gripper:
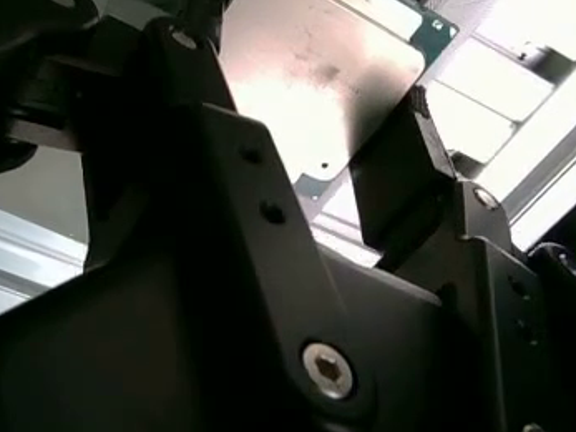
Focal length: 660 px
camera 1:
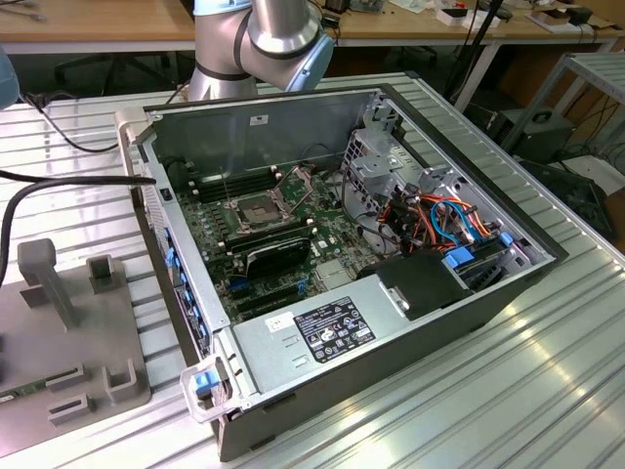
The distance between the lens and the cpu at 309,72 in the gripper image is 14 cm.
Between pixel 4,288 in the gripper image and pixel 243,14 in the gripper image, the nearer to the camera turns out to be pixel 243,14 in the gripper image.
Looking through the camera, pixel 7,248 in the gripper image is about 22 cm away.
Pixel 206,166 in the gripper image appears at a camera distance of 8 cm.
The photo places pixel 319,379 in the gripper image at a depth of 7 cm.
